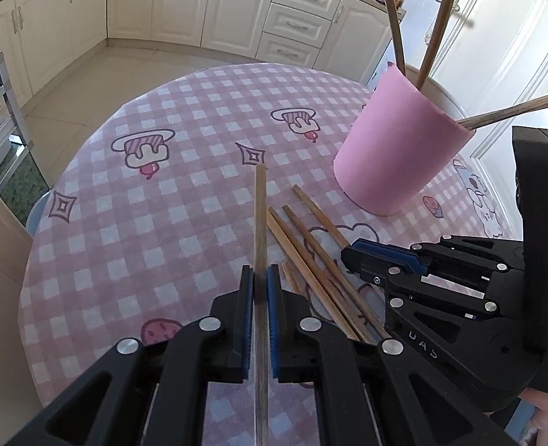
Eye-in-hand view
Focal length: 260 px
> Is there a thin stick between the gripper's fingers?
Yes, a thin wooden stick is between the gripper's fingers.
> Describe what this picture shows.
A black robotic gripper is at a table with a patterned cloth, where several thin wooden sticks lie near a pink cup holding more sticks or utensils.
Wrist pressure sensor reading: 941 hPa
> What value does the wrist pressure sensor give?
941 hPa
> Determine whether the wooden chopstick seen at (260, 217) is located at a distance greater than 0.21m from the camera. (Y/N)
N.
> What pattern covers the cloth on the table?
Checks with small printed motifs
